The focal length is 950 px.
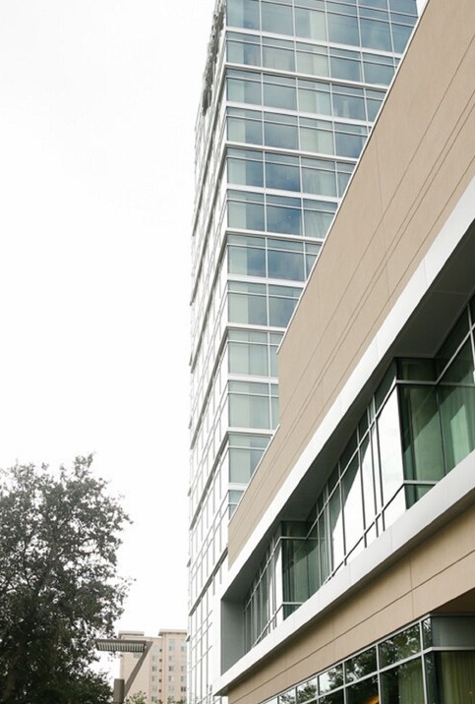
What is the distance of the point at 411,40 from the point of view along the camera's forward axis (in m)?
16.2

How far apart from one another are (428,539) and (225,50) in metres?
40.0

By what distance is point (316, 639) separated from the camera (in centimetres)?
2146

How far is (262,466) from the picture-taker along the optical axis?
2921 cm

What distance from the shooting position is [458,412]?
1452cm

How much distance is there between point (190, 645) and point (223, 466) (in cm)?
1376

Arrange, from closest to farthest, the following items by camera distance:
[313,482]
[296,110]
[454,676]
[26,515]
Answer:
[454,676], [313,482], [26,515], [296,110]

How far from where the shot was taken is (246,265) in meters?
44.6

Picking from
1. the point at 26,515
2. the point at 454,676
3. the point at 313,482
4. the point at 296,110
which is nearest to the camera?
the point at 454,676

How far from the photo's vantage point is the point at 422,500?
45.8ft

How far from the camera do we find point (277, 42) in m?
50.3

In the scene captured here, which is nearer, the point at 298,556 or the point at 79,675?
the point at 298,556

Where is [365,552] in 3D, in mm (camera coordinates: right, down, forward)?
(2258, 3537, 16846)

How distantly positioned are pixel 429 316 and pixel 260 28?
39.2 m

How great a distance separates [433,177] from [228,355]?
2828 centimetres

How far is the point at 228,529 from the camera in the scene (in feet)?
120

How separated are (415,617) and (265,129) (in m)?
36.4

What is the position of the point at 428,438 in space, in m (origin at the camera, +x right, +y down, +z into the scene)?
(3.06, 1.38, 15.35)

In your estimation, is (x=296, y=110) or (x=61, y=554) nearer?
(x=61, y=554)

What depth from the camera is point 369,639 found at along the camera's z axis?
1721cm

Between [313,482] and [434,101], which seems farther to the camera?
[313,482]

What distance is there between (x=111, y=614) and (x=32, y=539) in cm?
418

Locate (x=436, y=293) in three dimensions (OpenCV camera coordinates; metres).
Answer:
(2.98, -0.88, 14.42)
